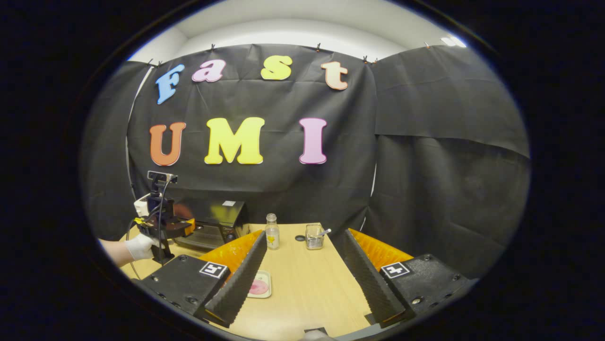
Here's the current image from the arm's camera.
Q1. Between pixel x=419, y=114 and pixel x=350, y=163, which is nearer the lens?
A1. Pixel x=419, y=114

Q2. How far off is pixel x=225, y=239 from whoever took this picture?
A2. 44.5 centimetres

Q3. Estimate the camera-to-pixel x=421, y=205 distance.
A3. 58.4 centimetres

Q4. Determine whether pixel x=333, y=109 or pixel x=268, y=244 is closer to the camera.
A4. Pixel x=268, y=244

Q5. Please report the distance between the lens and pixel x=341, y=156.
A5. 91.0 centimetres

